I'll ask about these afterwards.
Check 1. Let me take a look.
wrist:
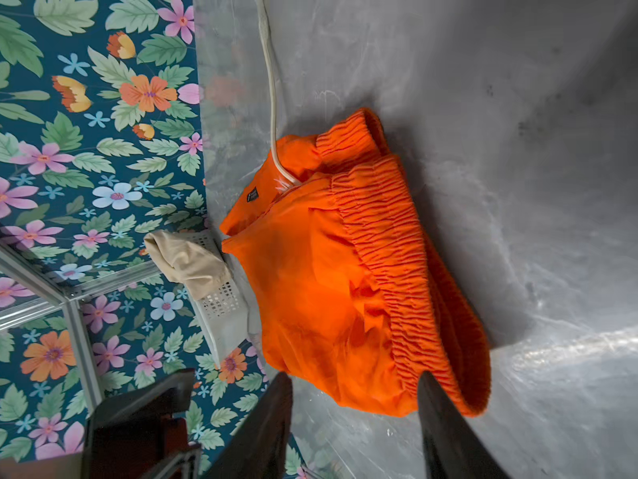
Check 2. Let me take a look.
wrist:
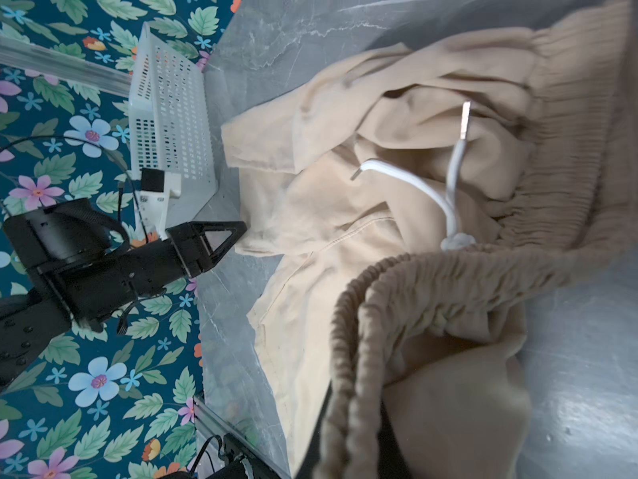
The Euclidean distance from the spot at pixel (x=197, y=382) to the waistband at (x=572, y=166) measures eighty-six centimetres.
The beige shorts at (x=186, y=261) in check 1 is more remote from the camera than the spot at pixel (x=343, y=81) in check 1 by fifty-two centimetres.
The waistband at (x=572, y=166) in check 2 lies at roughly thirteen centimetres from the camera.
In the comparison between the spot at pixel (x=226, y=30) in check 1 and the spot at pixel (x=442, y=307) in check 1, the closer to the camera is the spot at pixel (x=442, y=307) in check 1.
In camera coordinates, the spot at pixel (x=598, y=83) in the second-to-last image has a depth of eight centimetres.
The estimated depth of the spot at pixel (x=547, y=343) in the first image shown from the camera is thirteen centimetres.
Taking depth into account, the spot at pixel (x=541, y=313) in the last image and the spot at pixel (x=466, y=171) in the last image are ten centimetres apart.
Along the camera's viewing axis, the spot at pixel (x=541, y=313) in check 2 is sixteen centimetres out.
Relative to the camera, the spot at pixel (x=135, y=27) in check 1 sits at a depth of forty-three centimetres.
